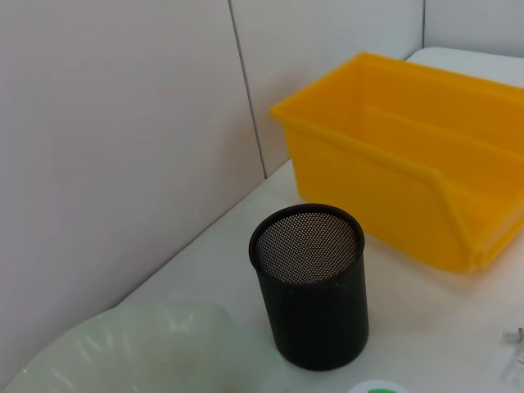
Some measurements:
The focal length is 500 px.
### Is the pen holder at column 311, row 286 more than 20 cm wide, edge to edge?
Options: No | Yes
No

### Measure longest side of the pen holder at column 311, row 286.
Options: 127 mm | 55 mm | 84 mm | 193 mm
127 mm

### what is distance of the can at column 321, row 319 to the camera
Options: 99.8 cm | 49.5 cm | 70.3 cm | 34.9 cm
34.9 cm

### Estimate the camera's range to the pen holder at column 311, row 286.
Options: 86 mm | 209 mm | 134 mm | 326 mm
326 mm

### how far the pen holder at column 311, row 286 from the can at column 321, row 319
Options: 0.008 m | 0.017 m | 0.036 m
0.036 m

